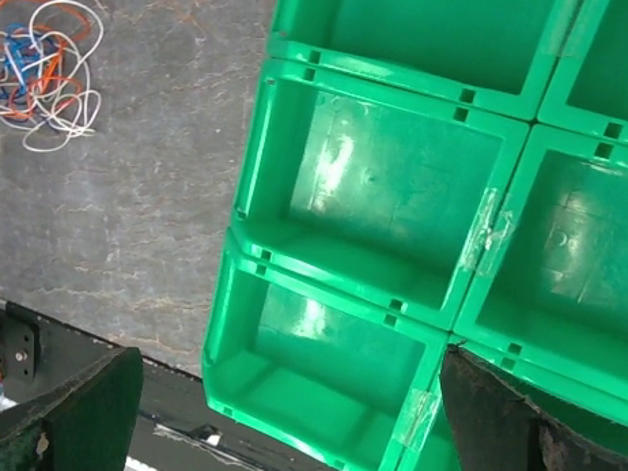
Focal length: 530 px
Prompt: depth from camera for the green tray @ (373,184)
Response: 38.1 centimeters

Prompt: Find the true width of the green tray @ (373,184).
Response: 11.7 centimeters

